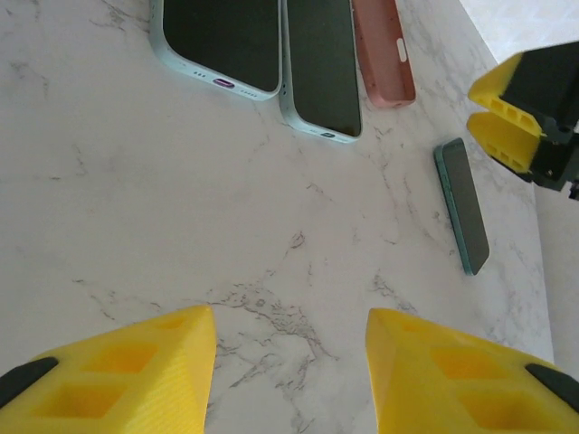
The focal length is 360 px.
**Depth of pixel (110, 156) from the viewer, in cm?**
14.2

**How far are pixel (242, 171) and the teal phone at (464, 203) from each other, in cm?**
29.0

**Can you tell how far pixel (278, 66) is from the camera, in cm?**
20.3

